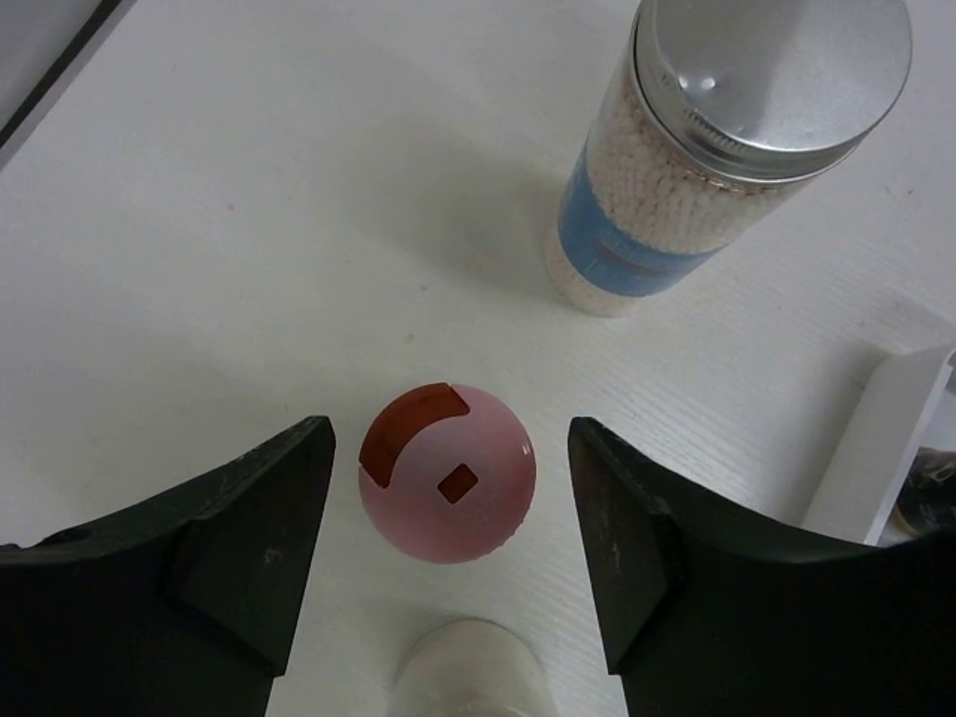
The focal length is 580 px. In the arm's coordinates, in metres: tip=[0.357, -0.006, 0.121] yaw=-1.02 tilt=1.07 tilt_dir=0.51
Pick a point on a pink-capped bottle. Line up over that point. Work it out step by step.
Pink-capped bottle: at (445, 472)
Going straight down, the gripper lands at: (448, 431)
Error right in the picture: about -0.001 m
Error up in the picture: about -0.011 m
Picture right, in the arm's axes = (cos(yaw), sin(yaw)) = (cos(-1.02), sin(-1.02)) = (0.523, -0.852)
Picture up, in the arm's axes = (-sin(yaw), cos(yaw)) = (0.852, 0.523)
Move = error right * picture right + error up * picture up = -0.001 * (0.523, -0.852) + (-0.011) * (0.852, 0.523) = (-0.010, -0.005) m
New position = tip + move = (0.357, -0.006) + (-0.010, -0.005) = (0.347, -0.011) m
Length of the move = sqrt((-0.010)^2 + (-0.005)^2) = 0.011 m
Already lined up (within 0.02 m)? 0.011 < 0.02, so yes
